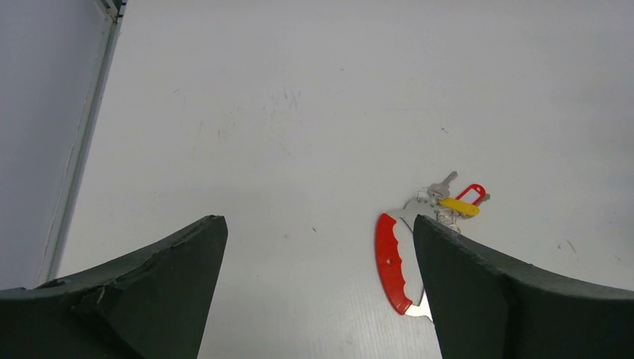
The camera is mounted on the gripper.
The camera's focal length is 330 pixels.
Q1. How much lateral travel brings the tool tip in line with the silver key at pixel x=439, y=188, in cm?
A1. right by 15.3 centimetres

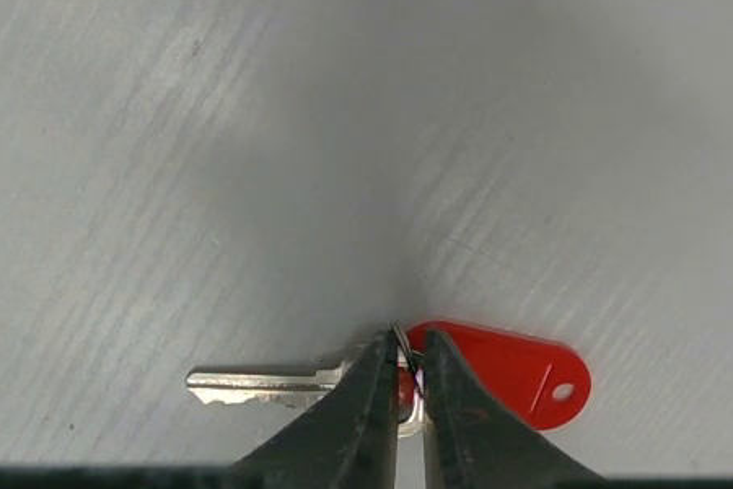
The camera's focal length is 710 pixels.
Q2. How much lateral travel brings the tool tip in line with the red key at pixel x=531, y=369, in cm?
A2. right by 2.8 centimetres

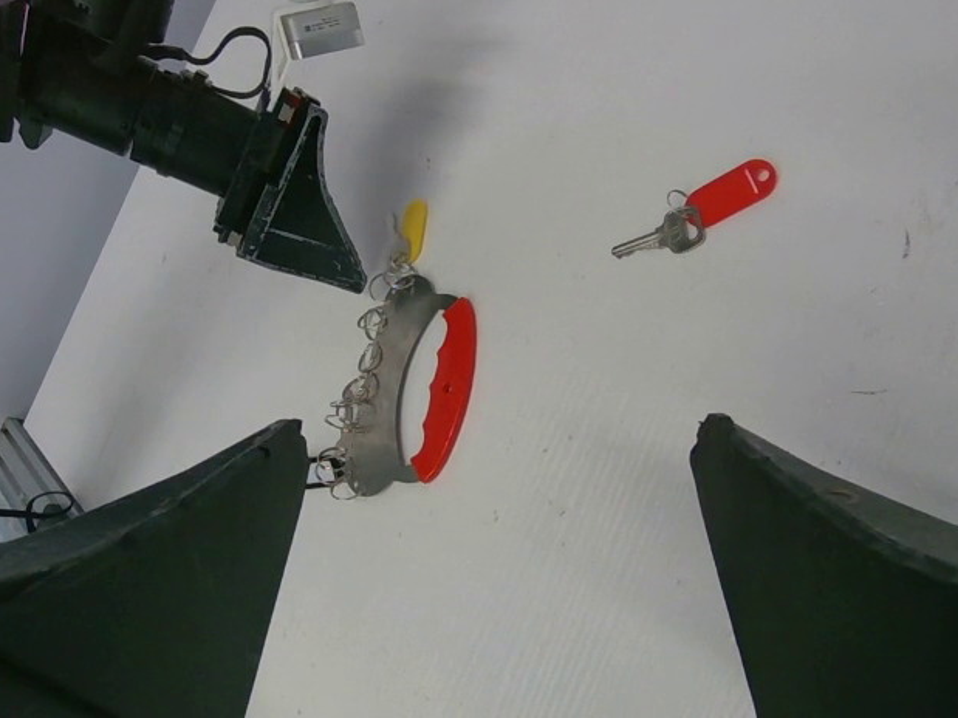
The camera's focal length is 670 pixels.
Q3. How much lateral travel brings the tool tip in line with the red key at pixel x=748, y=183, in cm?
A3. right by 12.6 centimetres

